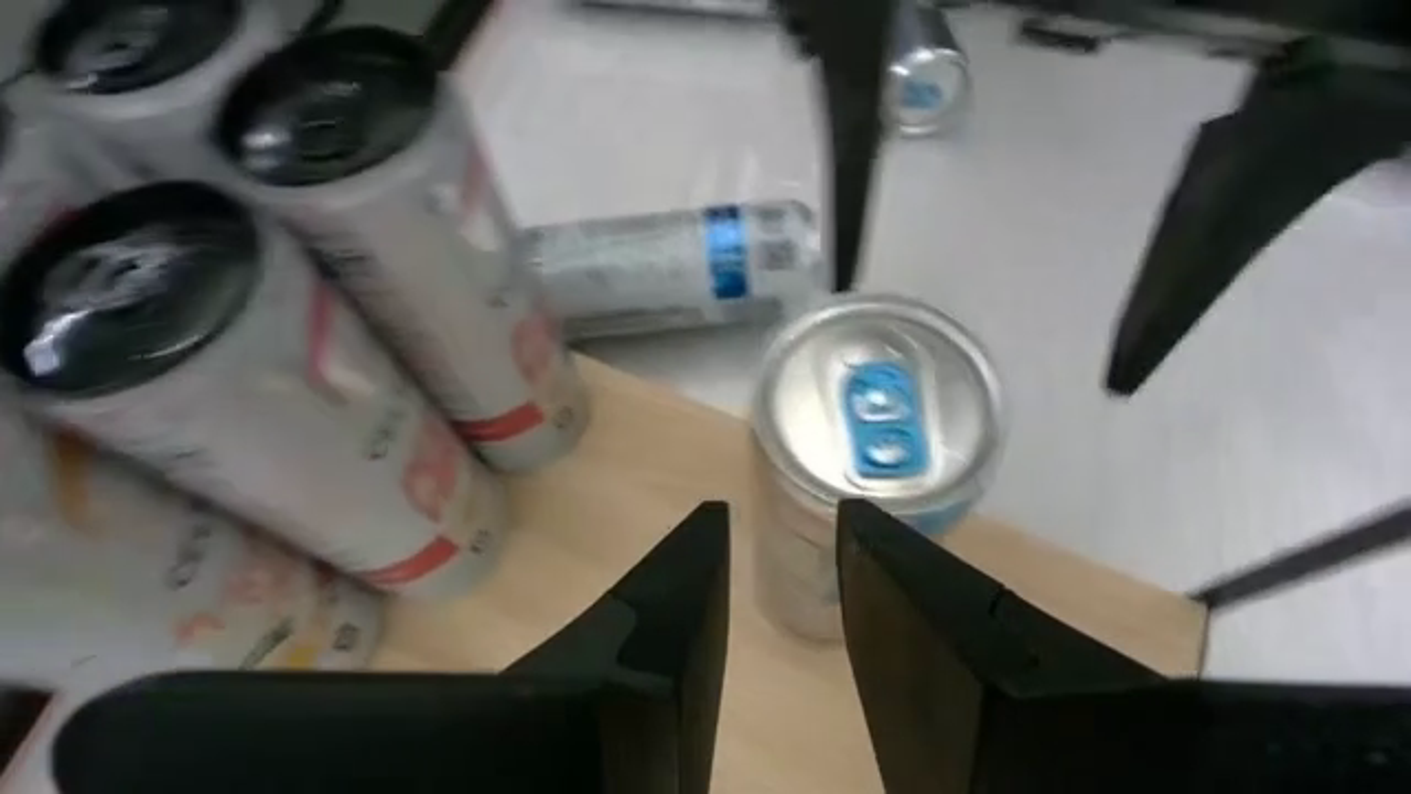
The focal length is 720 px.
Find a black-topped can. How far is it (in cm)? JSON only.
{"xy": [345, 142], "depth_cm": 15.9}
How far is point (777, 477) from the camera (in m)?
0.137
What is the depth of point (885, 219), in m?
0.395
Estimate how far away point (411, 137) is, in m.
0.159
